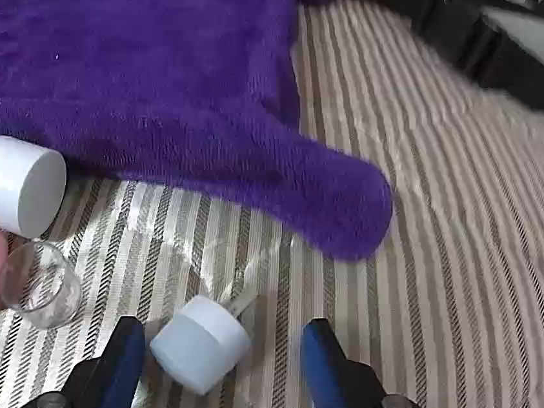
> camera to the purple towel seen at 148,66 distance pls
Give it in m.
0.207 metres
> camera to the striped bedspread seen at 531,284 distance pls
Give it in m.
0.130 metres
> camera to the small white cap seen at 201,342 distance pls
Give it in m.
0.106 metres
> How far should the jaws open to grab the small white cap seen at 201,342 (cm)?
2.2 centimetres
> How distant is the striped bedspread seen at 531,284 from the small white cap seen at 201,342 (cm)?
13.9 centimetres
